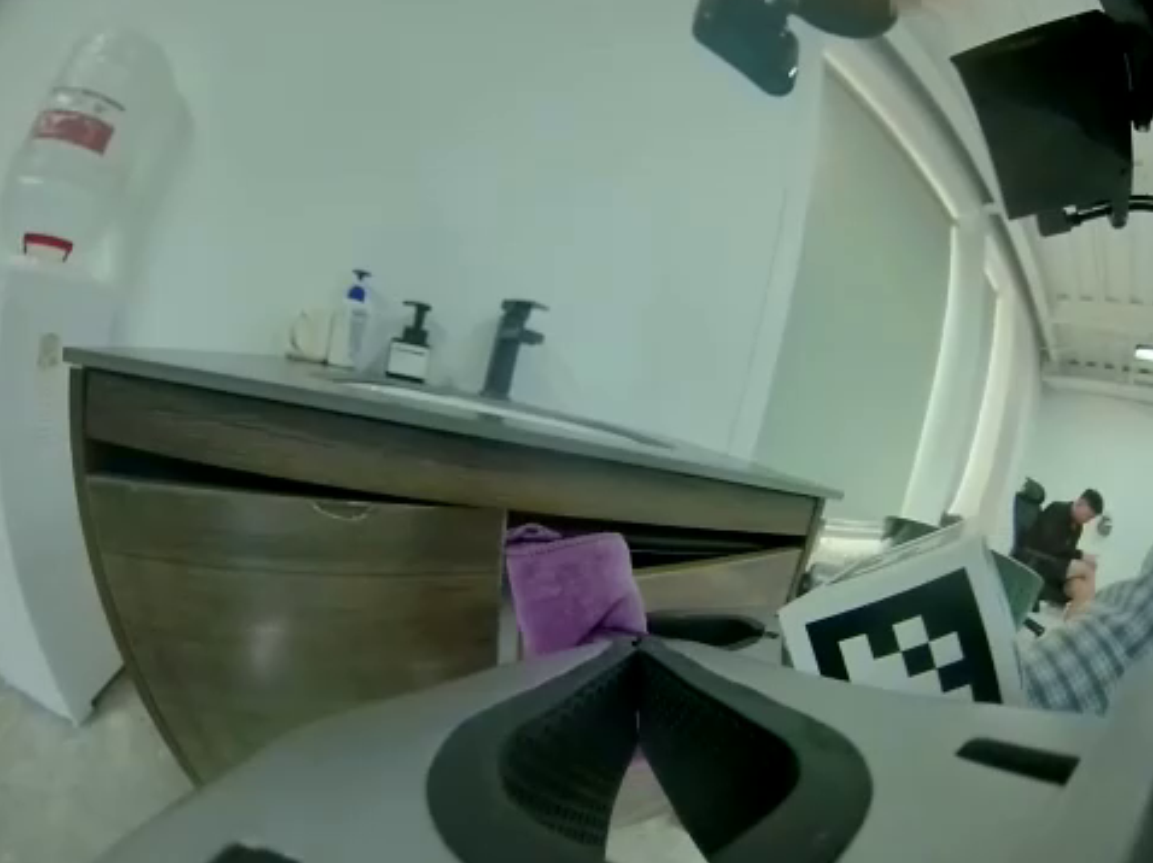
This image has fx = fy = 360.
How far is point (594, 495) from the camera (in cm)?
31.8
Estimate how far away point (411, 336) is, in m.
0.61
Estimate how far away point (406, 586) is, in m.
0.27
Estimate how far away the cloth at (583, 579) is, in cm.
20.8
